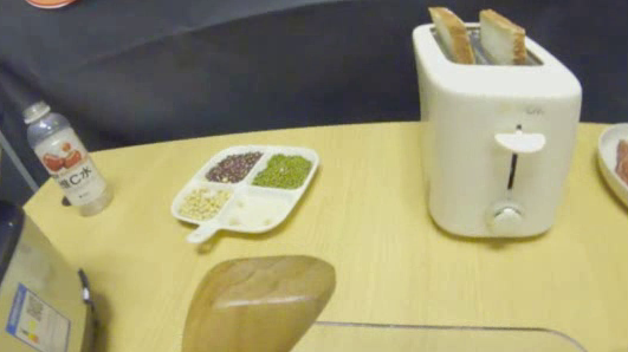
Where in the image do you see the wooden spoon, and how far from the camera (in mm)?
[247,333], 80 mm

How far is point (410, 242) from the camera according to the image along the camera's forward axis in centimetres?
34.6

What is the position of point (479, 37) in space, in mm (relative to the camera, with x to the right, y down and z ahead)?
(185, -172, 359)

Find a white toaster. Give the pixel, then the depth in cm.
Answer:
(496, 132), 25.5 cm

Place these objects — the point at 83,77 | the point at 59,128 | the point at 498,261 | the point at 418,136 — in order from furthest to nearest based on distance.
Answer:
the point at 83,77
the point at 418,136
the point at 59,128
the point at 498,261

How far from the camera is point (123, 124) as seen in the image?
0.668 metres

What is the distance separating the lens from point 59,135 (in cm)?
40.5

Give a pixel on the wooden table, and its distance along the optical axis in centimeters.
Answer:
(395, 262), 32.9 centimeters

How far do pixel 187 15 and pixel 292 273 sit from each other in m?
0.602

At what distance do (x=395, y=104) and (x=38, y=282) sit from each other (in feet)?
1.847

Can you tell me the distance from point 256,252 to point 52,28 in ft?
2.005

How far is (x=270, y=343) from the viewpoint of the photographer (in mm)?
82

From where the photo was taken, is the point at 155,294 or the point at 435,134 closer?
the point at 435,134

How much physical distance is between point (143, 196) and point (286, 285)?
18.99 inches

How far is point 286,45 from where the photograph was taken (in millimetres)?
573

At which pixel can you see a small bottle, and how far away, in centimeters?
(68,158), 41.8 centimeters

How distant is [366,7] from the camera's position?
52.3 cm

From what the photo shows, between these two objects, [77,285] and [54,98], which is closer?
[77,285]

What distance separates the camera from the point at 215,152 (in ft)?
1.851

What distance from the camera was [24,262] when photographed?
0.648ft

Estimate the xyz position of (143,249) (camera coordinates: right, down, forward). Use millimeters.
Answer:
(-198, 97, 406)
